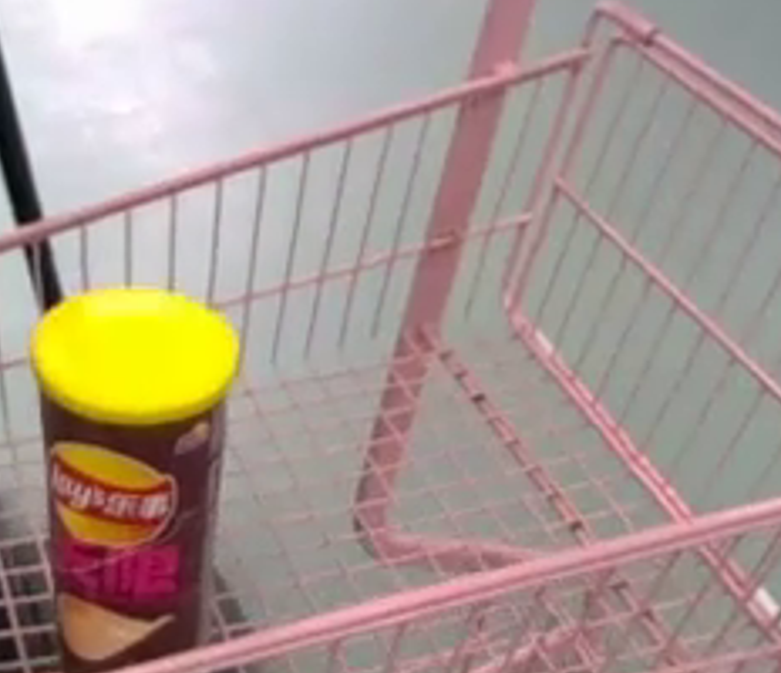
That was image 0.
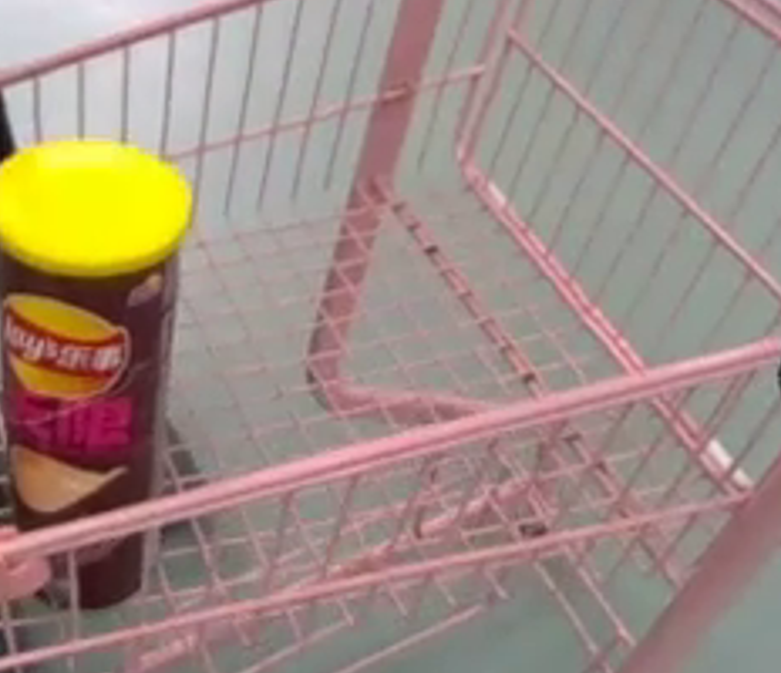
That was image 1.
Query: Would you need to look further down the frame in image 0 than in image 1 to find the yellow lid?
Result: yes
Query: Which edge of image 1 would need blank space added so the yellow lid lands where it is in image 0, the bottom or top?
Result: top
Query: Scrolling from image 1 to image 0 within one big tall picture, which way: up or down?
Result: up
